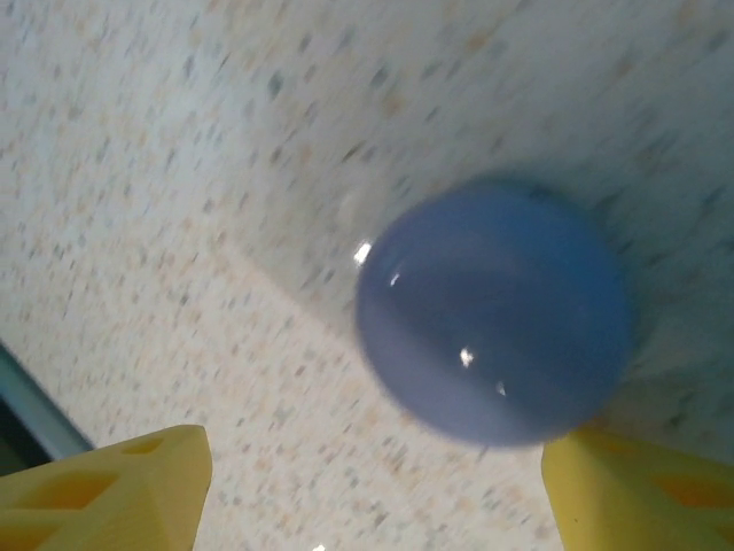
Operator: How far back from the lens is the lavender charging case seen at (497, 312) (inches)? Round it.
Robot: Roughly 3 in from the viewpoint.
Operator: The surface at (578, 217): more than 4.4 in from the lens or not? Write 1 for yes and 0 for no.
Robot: 0
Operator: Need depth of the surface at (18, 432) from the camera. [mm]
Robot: I'd estimate 235 mm.
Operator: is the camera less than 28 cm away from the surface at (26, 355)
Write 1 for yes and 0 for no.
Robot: 1
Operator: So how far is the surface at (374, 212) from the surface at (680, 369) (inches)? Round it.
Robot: ~3 in
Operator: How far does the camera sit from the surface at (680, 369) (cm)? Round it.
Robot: The depth is 8 cm.
